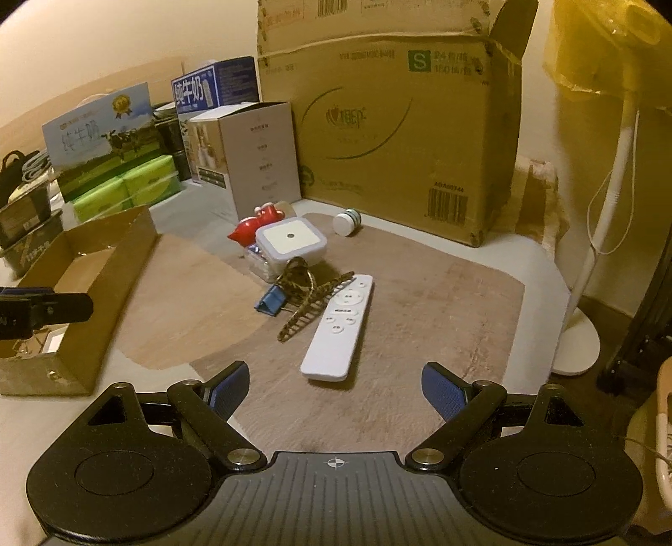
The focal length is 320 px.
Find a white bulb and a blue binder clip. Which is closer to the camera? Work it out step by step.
White bulb: pixel (347, 221), depth ≈ 41.7 cm
Blue binder clip: pixel (269, 303), depth ≈ 31.6 cm
Compare the depths: 31.6 < 41.7
Closer to the camera: blue binder clip
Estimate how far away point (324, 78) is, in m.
0.376
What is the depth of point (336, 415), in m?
0.230
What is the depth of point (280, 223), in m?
0.344
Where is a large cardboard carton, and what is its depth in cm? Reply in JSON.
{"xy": [395, 139], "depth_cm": 37.0}
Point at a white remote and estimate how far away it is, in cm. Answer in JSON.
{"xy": [338, 328], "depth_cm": 27.9}
